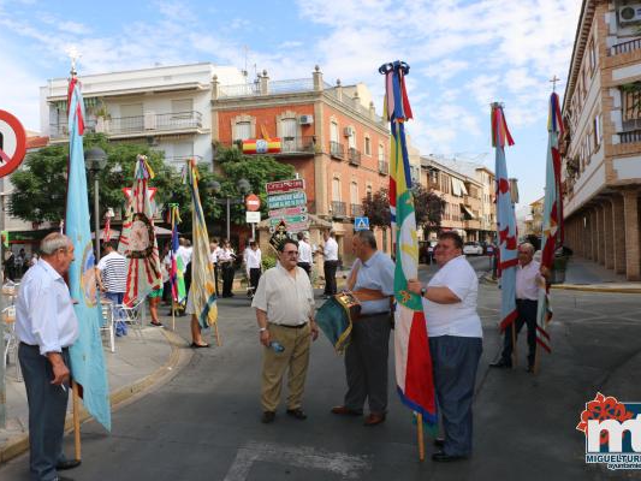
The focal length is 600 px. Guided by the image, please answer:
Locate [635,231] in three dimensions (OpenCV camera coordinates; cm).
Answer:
(1084, -31, 2101)

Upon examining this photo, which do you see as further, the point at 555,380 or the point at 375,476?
the point at 555,380

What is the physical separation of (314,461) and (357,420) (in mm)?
1137

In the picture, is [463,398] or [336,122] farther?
[336,122]

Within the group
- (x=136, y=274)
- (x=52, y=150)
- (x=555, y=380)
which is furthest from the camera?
(x=52, y=150)

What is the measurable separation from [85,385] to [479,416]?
3.63m

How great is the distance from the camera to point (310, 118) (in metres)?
37.0

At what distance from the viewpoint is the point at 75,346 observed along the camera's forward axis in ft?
15.6

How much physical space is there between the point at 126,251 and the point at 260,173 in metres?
24.3

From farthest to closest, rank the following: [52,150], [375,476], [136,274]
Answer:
[52,150]
[136,274]
[375,476]

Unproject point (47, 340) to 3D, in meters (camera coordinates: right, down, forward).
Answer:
(-1.86, 0.68, 4.09)

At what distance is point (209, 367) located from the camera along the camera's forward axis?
847 cm

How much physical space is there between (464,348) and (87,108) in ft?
127

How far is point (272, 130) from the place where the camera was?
37.5 meters

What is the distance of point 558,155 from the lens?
27.5 ft

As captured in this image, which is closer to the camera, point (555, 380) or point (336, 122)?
point (555, 380)

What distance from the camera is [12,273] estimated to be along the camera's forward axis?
32346 millimetres

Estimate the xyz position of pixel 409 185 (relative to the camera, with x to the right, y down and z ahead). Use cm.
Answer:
(77, -47, 525)

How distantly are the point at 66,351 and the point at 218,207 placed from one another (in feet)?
104

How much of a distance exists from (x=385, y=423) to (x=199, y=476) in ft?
6.42

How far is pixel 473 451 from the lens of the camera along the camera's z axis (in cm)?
494

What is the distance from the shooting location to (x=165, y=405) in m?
6.43

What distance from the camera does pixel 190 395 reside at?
6.89 meters
